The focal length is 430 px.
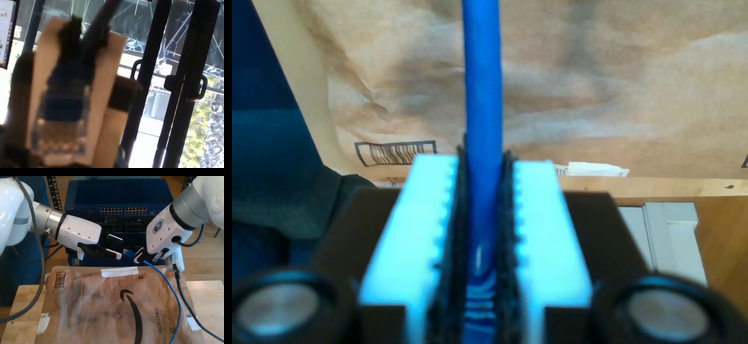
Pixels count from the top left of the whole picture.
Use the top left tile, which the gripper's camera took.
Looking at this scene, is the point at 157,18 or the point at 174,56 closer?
the point at 157,18

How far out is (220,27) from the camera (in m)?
3.34

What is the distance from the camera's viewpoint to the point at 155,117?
3.05 metres

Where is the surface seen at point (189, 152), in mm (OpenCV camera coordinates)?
(590, 522, 3256)

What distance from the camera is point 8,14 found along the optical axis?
2130mm

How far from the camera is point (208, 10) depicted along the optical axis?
8.165 ft

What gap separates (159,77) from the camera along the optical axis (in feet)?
10.11

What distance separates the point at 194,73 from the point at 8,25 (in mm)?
1083

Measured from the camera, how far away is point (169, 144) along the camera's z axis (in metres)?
2.59

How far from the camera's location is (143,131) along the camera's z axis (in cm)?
306.9

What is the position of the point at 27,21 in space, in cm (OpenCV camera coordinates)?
(-53.0, -39.2, 275.8)

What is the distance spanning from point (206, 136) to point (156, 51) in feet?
2.97

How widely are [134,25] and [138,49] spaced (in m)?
0.18

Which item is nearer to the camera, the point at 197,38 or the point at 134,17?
the point at 197,38

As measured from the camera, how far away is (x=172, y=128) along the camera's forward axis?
2.58 meters

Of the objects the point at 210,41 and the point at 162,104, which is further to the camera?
the point at 162,104

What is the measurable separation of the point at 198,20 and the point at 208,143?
1122mm
